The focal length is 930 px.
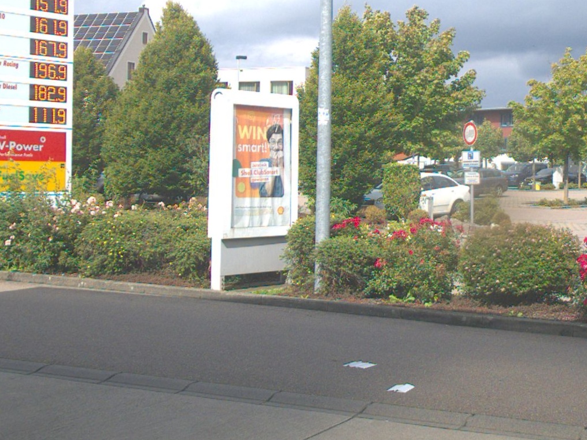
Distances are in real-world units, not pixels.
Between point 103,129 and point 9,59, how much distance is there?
20.8m

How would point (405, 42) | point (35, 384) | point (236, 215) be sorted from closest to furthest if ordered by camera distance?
point (35, 384) → point (236, 215) → point (405, 42)

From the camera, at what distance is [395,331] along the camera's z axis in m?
9.56

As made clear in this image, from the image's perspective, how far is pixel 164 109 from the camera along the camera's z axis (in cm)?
3244

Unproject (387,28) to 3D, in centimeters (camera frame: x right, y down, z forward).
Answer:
(311, -607, 3074)

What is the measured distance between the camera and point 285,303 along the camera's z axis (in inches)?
448

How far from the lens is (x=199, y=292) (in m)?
12.2

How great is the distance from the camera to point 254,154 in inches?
529

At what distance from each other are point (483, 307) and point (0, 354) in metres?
4.90

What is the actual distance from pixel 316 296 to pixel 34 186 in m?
5.50

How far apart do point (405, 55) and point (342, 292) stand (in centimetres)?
1998

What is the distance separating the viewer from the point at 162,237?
46.2 ft

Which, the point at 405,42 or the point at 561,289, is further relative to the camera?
the point at 405,42

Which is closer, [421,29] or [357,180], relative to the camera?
[357,180]

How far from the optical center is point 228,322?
10187 mm

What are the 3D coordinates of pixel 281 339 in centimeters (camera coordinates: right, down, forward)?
(-10, 109, 913)

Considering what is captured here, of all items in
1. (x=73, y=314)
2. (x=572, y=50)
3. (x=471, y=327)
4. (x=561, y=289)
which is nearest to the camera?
(x=471, y=327)

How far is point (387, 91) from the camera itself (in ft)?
96.5

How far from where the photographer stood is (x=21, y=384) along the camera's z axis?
7.51 meters

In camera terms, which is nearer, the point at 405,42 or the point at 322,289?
the point at 322,289

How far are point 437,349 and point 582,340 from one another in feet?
4.97

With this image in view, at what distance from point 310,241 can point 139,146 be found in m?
21.2

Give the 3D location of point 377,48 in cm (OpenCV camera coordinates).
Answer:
(248, -485, 2747)
